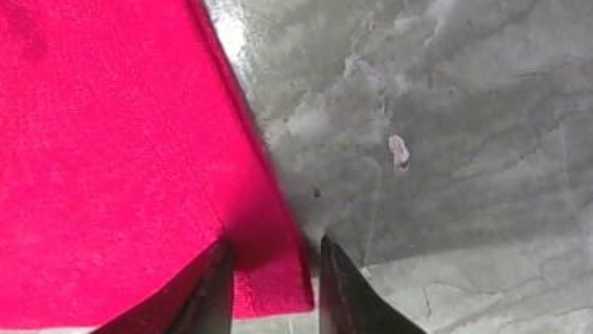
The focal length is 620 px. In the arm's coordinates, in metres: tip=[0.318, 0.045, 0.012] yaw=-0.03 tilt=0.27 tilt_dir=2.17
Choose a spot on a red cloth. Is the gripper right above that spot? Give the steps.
Red cloth: at (18, 138)
Spot straight below the gripper: (273, 254)
Gap right in the image ≈ -0.056 m
Gap up in the image ≈ 0.030 m
Image right, in the arm's axes = (cos(yaw), sin(yaw)) = (cos(-0.03), sin(-0.03)) = (1.000, -0.030)
Image up, in the arm's axes = (-sin(yaw), cos(yaw)) = (0.030, 1.000)
Move = gap right · image right + gap up · image up = -0.056 · (1.000, -0.030) + 0.030 · (0.030, 1.000) = (-0.055, 0.032) m
Target = tip + move = (0.318, 0.045) + (-0.055, 0.032) = (0.263, 0.077) m
Distance to move = √((-0.055)² + 0.032²) = 0.064 m
Lined up (within 0.02 m)? 0.064 ≥ 0.02, so no
